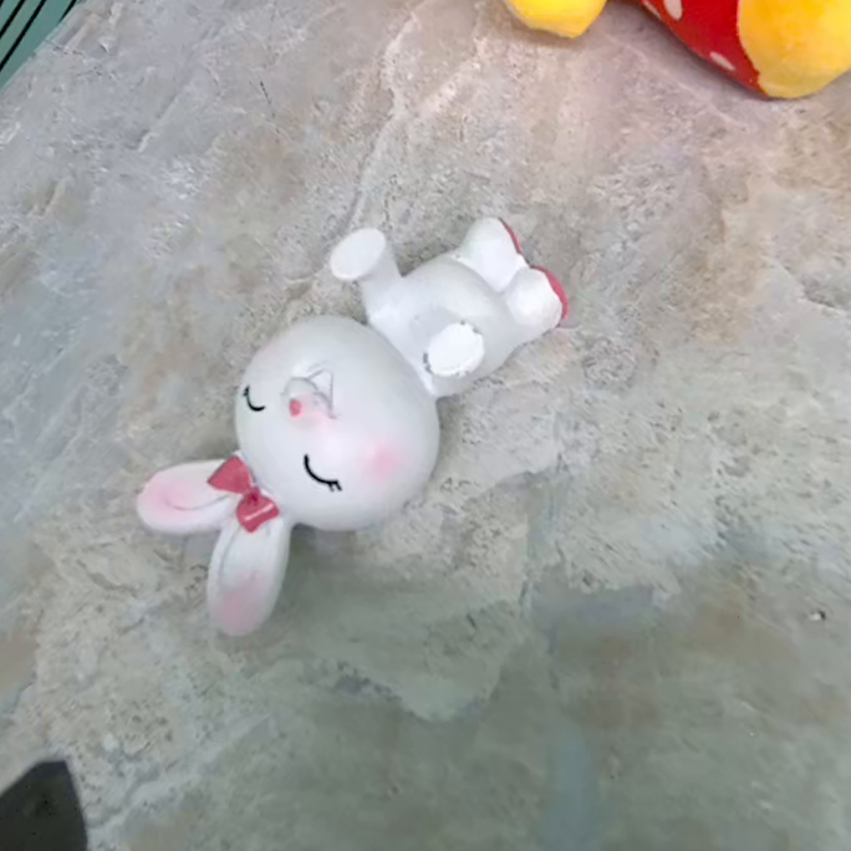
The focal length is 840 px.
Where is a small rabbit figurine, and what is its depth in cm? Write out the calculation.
Pixel: (340, 434)
Opposite edges: (206, 578), (500, 220)
Span in the image = √((500 − 206)² + (578 − 220)²) = 463 px
Physical span ≈ 9.2 cm
Depth = focal length × physical span / span in the image = 840 × 9.2 / 463 = 16.7 cm
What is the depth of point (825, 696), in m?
0.155
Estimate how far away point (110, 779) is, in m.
0.153
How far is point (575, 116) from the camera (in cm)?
24.5
